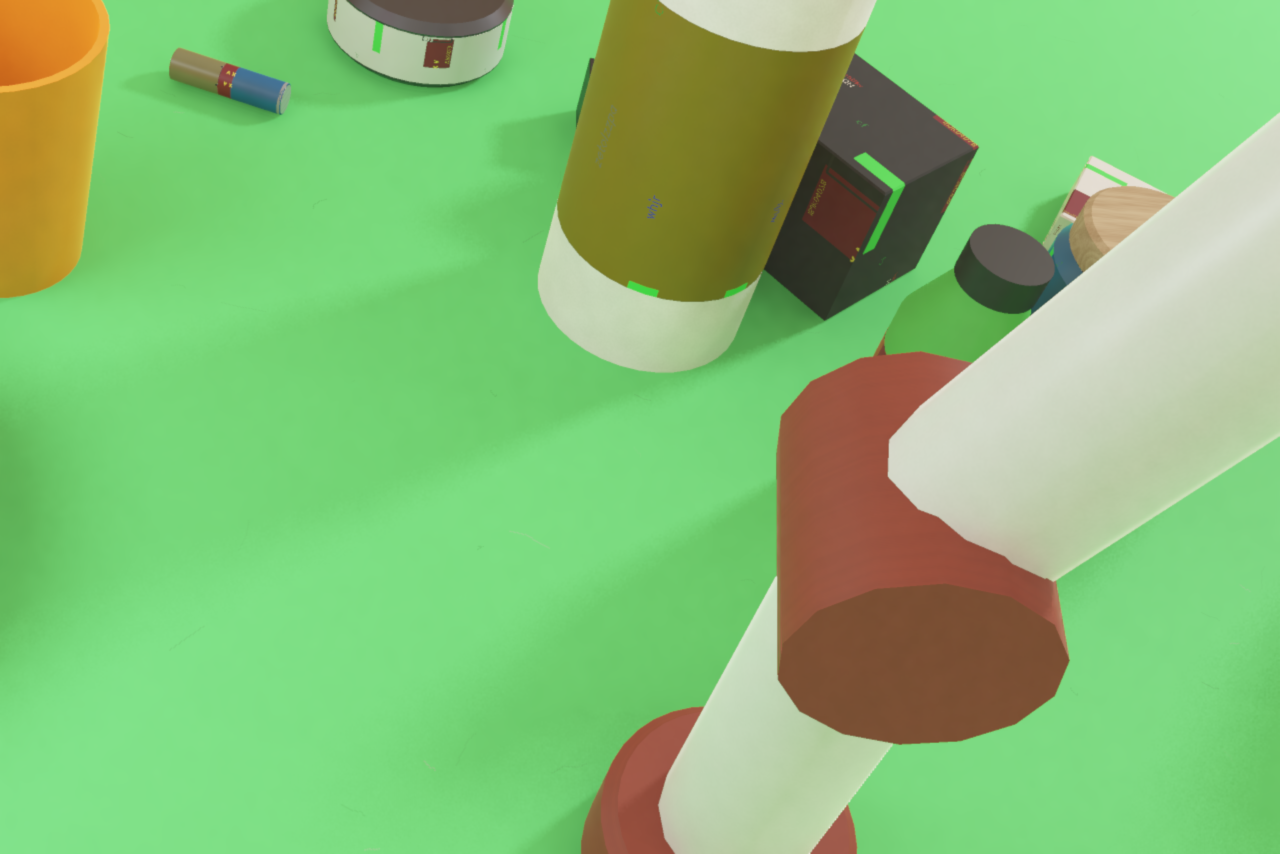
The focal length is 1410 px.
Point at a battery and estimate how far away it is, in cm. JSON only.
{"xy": [229, 81], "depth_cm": 60.9}
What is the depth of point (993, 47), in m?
0.820
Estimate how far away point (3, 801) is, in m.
0.395
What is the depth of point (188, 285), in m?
0.540
